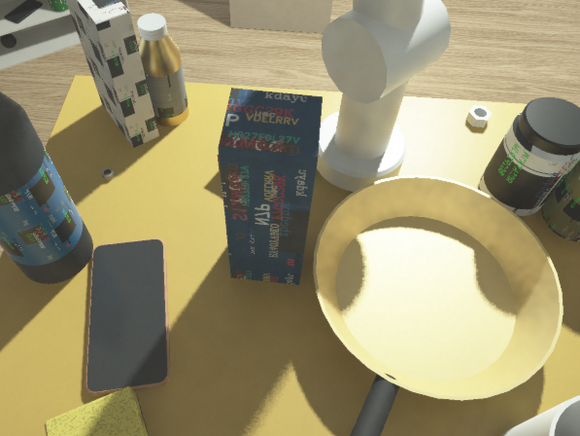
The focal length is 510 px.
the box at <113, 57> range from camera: 51.3 cm
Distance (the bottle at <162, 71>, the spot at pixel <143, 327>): 28.3 cm
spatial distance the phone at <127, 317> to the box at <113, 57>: 26.1 cm
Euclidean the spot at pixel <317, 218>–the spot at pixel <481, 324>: 20.4 cm
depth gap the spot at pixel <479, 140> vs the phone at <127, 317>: 16.4 cm
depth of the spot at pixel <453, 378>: 48.2 cm
